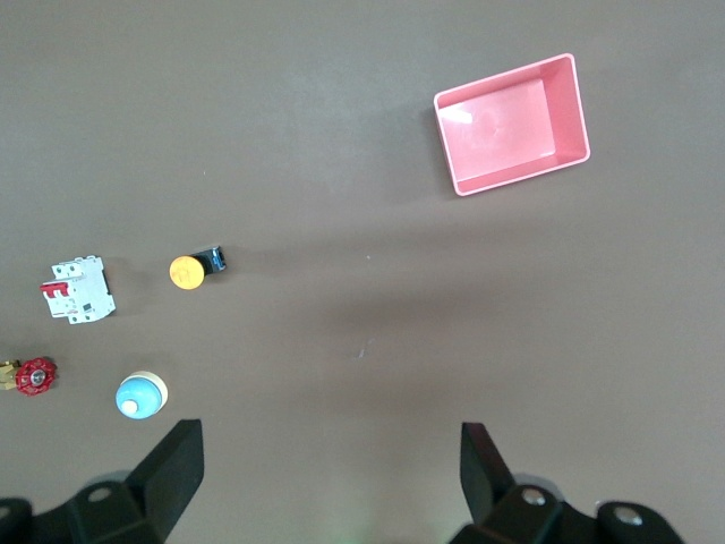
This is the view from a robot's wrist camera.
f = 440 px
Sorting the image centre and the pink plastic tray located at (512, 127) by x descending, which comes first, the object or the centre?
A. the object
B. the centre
A. the object
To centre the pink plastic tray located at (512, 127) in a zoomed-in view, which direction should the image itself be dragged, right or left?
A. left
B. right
A. left
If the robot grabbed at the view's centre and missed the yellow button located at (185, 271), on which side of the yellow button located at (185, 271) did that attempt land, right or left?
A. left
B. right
B. right
